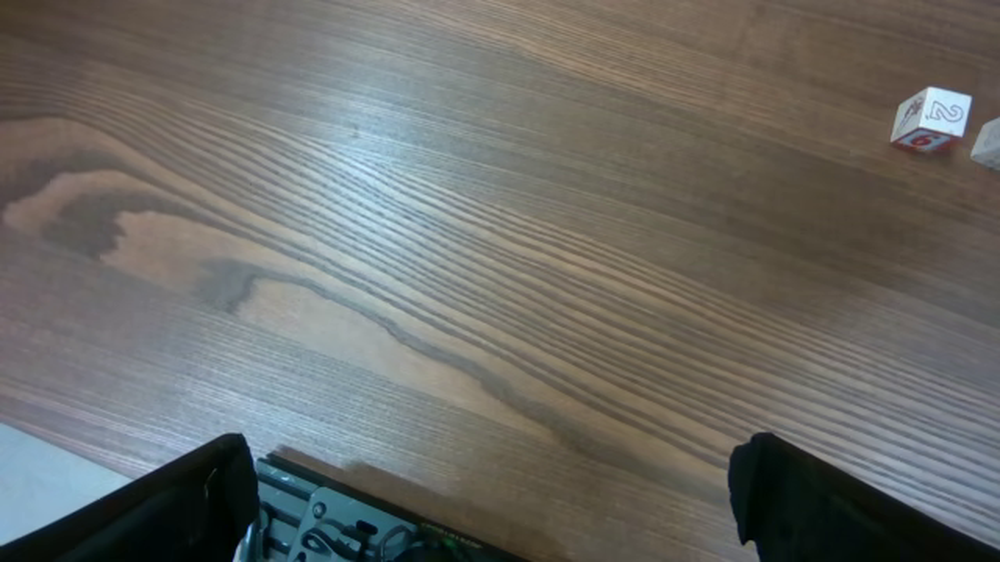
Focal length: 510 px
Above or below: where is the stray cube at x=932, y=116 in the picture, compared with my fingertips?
The stray cube at x=932, y=116 appears above the fingertips in the picture.
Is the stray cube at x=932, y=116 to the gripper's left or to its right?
Going by the photo, right.
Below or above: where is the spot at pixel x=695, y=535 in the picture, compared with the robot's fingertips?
The spot at pixel x=695, y=535 appears below the robot's fingertips in the picture.
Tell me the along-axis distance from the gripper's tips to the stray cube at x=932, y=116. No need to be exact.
Estimated 29 cm.
